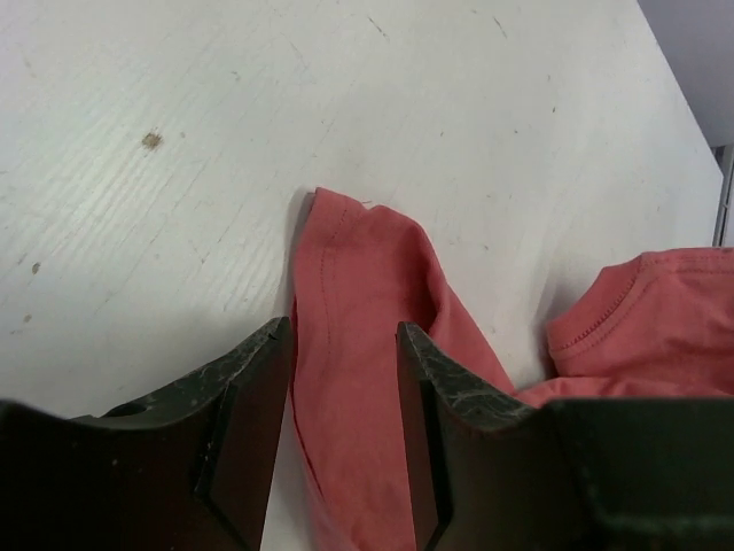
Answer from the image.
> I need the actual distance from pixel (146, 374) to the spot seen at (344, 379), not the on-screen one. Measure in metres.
0.077 m
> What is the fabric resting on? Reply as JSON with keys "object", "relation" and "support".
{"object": "fabric", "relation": "on", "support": "scuffed table-like surface"}
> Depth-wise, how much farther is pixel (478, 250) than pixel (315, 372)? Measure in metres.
0.073 m
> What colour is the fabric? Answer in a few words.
Muted pinkish red.
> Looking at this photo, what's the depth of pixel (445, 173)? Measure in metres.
0.242 m
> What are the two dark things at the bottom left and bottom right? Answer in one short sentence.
They are the gripper's two black fingers.
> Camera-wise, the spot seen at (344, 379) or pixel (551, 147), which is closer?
the spot seen at (344, 379)
